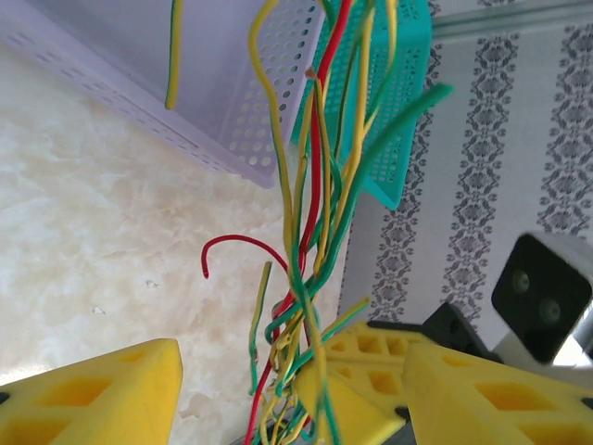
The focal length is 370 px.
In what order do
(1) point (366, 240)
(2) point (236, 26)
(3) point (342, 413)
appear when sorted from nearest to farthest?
(3) point (342, 413)
(2) point (236, 26)
(1) point (366, 240)

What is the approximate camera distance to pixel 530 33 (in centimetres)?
64.6

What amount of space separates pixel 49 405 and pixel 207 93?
13.40 inches

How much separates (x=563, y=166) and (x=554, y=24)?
0.250 m

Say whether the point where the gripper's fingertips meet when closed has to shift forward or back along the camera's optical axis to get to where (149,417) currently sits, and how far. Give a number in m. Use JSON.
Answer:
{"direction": "back", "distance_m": 0.019}

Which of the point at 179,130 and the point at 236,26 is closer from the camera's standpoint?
the point at 179,130

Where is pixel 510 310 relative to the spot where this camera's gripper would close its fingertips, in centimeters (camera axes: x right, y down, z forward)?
(9.6, 0.3, 6.5)

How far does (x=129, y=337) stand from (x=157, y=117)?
202mm

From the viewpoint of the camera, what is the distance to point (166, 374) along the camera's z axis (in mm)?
84

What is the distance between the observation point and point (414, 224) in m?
0.722

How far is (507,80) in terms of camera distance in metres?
0.660

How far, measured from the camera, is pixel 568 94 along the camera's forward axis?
60.9 cm

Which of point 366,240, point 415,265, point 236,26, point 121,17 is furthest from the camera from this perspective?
point 366,240

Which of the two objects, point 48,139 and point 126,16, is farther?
point 126,16

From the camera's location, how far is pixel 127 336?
320mm

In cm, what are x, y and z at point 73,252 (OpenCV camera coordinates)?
(-16.3, 2.0, 27.3)

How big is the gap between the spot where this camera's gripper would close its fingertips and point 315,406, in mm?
52

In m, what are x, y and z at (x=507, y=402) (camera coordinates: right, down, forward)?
(0.043, 0.035, 0.072)

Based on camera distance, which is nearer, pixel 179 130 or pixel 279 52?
pixel 179 130

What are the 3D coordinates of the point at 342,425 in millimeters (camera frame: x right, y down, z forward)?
(19, 72, 131)

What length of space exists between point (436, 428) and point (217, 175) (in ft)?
1.139

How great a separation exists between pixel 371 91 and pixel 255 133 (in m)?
0.370

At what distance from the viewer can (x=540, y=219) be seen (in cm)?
61.3

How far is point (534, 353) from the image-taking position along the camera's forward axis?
0.479ft

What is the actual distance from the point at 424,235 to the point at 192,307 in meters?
0.494

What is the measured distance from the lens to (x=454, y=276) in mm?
674

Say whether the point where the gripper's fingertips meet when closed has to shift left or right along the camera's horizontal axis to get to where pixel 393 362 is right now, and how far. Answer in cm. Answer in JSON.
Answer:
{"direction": "right", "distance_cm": 4.1}
